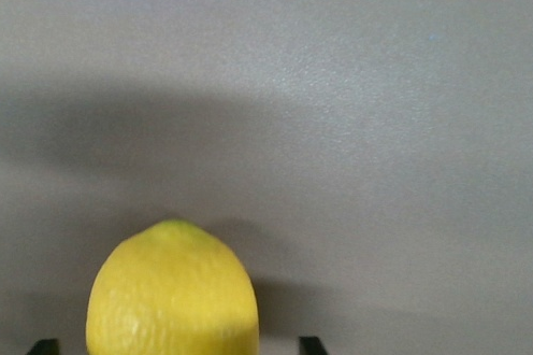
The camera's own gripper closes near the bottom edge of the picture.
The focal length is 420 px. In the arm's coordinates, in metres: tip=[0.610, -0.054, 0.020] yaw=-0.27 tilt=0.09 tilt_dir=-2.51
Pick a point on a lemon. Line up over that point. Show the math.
Lemon: at (174, 337)
Spot straight below the gripper: (180, 344)
Error right in the picture ~ 0.003 m
Error up in the picture ~ 0.025 m
Picture right, in the arm's axes = (cos(yaw), sin(yaw)) = (cos(-0.27), sin(-0.27)) = (0.964, -0.267)
Picture up, in the arm's axes = (-sin(yaw), cos(yaw)) = (0.267, 0.964)
Move = error right * picture right + error up * picture up = 0.003 * (0.964, -0.267) + 0.025 * (0.267, 0.964) = (0.010, 0.023) m
Target = tip + move = (0.610, -0.054) + (0.010, 0.023) = (0.620, -0.031) m
Distance to move = sqrt(0.010**2 + 0.023**2) = 0.025 m
Lined up already (within 0.02 m)? 0.025 >= 0.02, so no
